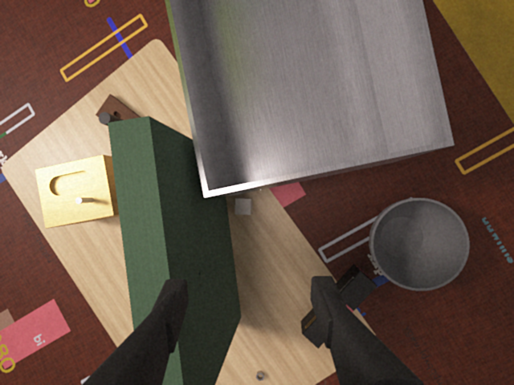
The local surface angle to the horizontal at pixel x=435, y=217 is 62°.
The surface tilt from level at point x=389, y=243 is 0°.
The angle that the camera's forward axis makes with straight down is 7°.
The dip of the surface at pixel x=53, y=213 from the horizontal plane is 0°.
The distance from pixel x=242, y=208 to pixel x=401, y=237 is 19.3 centimeters.
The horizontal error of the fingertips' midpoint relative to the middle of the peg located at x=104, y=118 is 23.1 centimeters.
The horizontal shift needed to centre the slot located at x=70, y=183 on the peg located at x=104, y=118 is 7.8 centimeters.
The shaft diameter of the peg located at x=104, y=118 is 1.4 centimeters.
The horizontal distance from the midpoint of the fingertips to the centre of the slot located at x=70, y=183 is 22.2 centimeters.
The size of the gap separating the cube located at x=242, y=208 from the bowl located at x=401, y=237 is 13.6 centimeters.
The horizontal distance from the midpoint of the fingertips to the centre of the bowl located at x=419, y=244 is 15.4 centimeters.
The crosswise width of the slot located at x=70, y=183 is 2.2 centimeters.
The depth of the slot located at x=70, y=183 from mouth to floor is 0.5 centimeters.
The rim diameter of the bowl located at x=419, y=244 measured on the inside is 9.1 centimeters.
